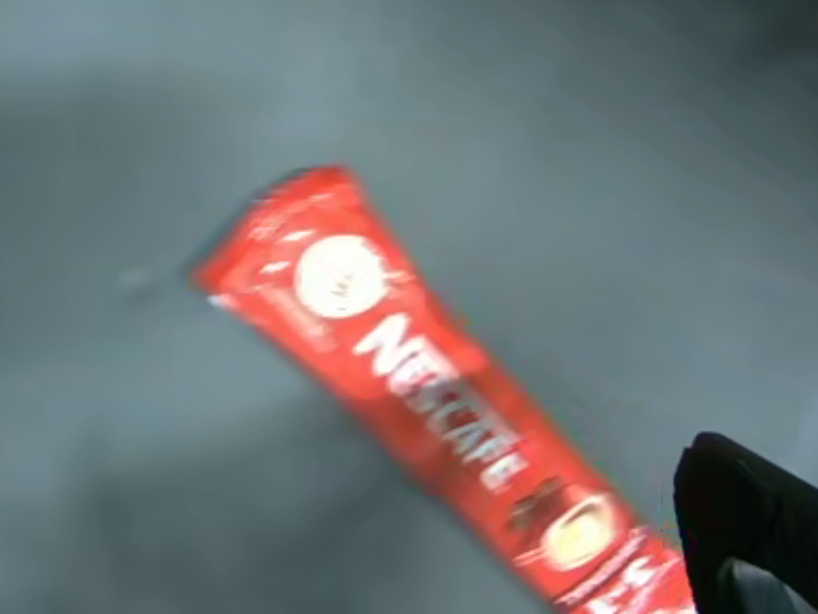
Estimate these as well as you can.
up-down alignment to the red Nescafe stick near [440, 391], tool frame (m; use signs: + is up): -0.023
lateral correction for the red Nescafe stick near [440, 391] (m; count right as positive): 0.025
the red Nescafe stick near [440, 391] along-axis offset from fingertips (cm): 4.6
